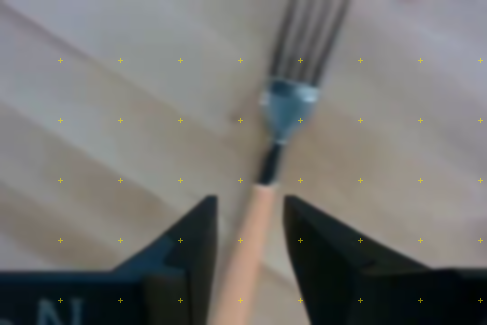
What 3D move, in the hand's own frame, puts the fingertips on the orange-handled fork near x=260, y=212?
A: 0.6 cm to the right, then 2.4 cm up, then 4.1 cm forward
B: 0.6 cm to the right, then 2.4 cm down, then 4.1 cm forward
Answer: B: 0.6 cm to the right, then 2.4 cm down, then 4.1 cm forward
